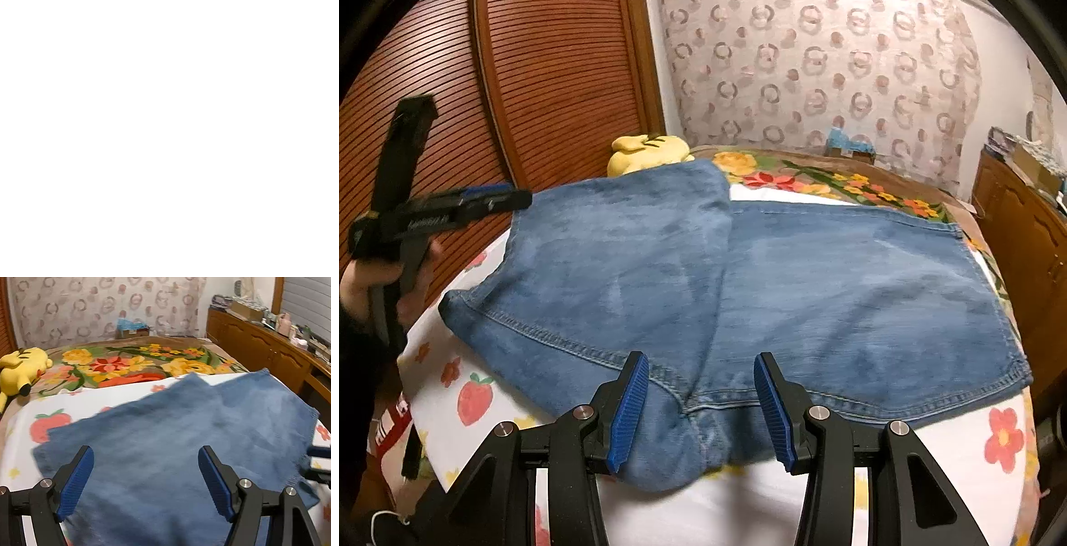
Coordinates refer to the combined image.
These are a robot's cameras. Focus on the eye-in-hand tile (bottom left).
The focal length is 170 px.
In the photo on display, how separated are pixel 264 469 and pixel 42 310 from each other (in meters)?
2.064

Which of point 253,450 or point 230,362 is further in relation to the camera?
point 230,362

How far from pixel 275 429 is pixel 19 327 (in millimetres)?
2217

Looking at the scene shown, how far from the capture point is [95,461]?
16.5 cm

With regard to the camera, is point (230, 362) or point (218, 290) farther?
point (218, 290)

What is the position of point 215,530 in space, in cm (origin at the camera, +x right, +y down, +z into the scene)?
(5.1, 11.2, 13.2)

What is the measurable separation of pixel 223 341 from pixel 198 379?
1.848 meters

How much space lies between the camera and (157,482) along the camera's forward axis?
0.162 m

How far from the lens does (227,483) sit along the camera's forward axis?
78 millimetres

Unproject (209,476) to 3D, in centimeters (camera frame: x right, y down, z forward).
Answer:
(2.7, 3.9, 9.8)

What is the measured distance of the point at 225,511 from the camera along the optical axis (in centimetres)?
6.9

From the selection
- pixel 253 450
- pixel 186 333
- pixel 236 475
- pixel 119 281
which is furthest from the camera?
pixel 186 333

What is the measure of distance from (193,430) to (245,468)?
82 mm

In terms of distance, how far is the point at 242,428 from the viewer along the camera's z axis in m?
0.229

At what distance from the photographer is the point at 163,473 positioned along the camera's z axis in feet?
0.559

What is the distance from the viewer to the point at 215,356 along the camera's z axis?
1175 mm

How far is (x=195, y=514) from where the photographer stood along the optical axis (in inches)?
5.70

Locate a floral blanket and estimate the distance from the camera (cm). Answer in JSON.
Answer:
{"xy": [138, 365], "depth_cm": 95.2}
